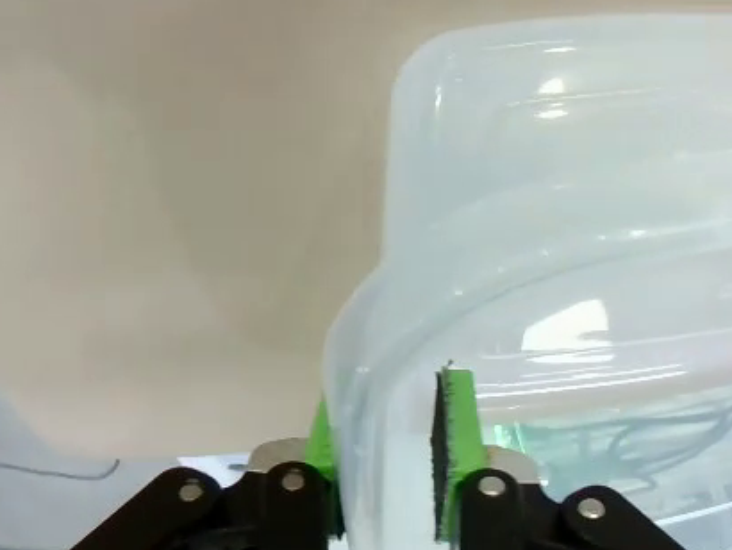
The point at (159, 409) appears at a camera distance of 0.262 m.
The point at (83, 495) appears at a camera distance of 2.200 m.
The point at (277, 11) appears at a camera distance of 0.149 m.
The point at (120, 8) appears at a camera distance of 0.143 m.
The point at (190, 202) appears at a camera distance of 0.187 m.
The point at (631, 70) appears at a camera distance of 0.156 m.
